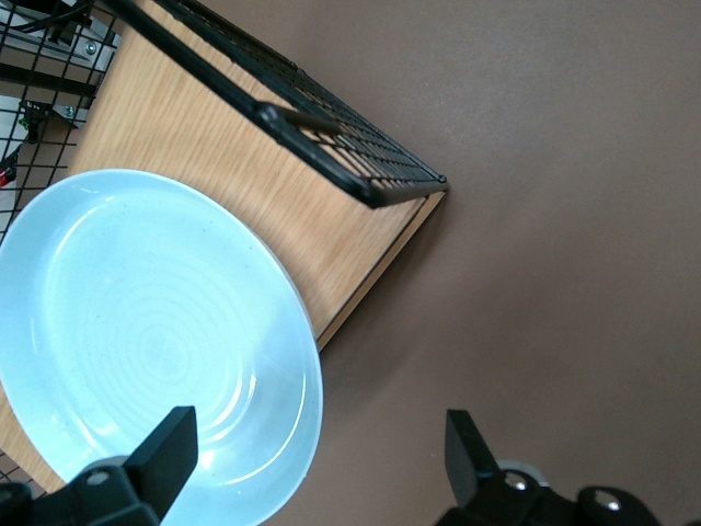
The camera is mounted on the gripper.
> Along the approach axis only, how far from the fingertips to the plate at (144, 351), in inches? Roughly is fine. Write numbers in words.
Two inches
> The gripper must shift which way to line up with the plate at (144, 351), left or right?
Left
